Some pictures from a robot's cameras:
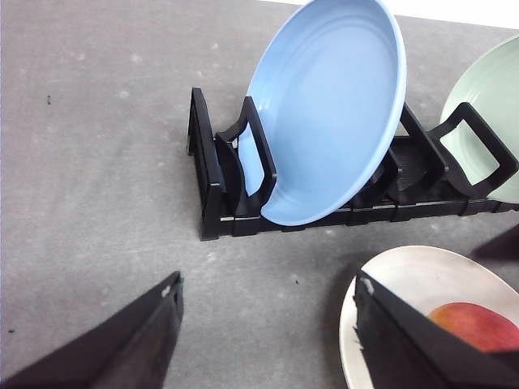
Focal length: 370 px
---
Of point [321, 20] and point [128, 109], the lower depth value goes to point [321, 20].
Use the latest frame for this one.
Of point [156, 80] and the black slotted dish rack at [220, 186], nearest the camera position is the black slotted dish rack at [220, 186].
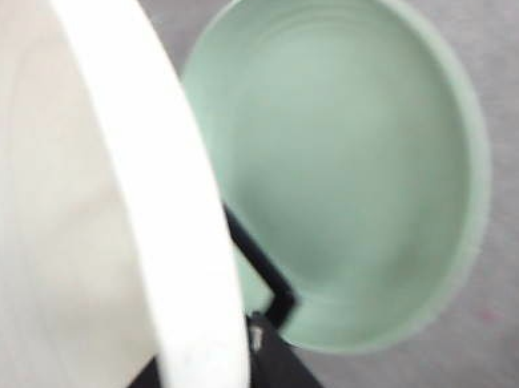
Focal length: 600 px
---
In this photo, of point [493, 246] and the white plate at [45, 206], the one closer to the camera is the white plate at [45, 206].
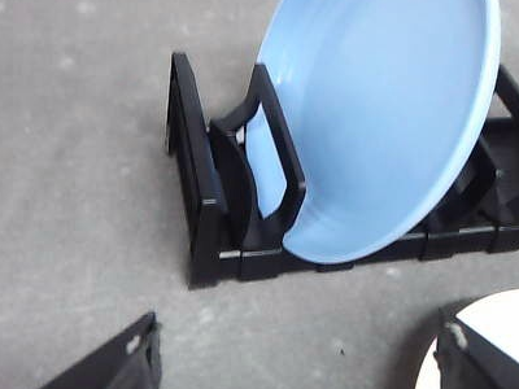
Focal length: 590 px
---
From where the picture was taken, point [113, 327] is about 33 cm away.
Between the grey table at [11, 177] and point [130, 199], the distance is 7 cm.
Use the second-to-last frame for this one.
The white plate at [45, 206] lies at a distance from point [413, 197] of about 19 cm.
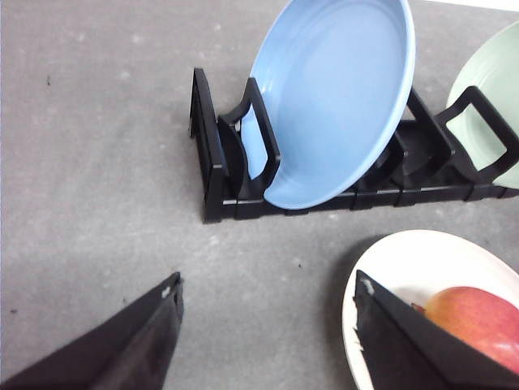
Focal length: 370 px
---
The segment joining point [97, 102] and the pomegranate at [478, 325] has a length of 40 cm.
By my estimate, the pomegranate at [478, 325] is 25 cm from the camera.
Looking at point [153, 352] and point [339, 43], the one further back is point [339, 43].
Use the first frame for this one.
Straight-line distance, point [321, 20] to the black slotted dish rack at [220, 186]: 18 cm.
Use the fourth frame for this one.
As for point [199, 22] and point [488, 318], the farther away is point [199, 22].
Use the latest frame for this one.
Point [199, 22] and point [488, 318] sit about 50 cm from each other.
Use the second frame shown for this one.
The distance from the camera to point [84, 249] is 18 cm.
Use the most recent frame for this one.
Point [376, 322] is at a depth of 10 cm.
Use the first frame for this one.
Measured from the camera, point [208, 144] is 31 cm away.
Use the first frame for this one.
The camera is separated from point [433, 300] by 35 cm.
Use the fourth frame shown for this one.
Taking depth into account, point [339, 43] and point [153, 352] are 30 cm apart.
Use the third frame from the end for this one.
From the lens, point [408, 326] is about 30 cm away.
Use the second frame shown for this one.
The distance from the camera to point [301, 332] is 35 cm.
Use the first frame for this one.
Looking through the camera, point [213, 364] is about 28 cm away.
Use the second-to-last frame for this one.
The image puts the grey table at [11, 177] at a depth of 38 cm.
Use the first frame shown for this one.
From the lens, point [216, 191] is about 29 cm away.
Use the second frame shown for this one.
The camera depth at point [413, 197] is 31 cm.
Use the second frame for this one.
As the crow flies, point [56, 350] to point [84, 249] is 5 cm.
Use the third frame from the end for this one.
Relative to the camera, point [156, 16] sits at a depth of 52 cm.
